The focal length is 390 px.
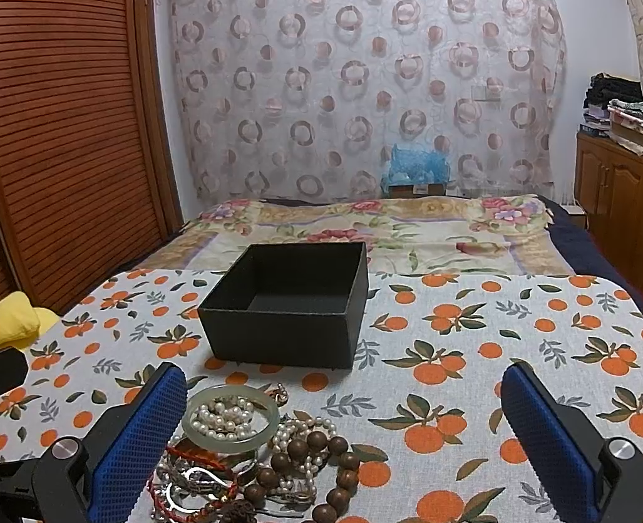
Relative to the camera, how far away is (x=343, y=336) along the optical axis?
0.292 meters

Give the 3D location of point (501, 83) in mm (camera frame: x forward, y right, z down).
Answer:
(1794, 975, -983)

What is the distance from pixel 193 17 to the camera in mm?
1946

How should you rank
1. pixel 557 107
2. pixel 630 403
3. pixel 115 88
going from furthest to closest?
pixel 557 107 → pixel 115 88 → pixel 630 403

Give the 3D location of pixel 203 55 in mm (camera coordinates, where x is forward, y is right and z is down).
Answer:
(2042, -740, -1252)

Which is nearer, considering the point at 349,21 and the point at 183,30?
the point at 349,21

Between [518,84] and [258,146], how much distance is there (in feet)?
5.115

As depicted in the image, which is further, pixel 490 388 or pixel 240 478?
pixel 490 388

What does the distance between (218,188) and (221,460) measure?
2.334 meters

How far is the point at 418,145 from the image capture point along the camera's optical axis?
2084mm

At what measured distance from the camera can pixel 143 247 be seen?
1.335 metres

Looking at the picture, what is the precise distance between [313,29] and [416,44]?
58.3cm

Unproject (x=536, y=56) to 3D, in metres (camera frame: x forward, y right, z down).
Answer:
(1.656, 1.159, -1.130)

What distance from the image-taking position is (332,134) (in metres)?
2.138

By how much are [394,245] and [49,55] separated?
1.235 metres

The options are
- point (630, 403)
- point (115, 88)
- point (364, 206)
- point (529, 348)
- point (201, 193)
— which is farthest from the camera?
point (201, 193)

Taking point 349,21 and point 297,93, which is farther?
point 297,93

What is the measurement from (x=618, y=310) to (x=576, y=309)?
0.050m

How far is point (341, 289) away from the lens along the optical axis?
0.410m

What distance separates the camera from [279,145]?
2217 millimetres

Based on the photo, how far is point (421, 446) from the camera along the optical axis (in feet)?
0.755

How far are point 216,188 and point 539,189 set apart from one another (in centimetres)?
199.6

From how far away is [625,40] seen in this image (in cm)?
144.2
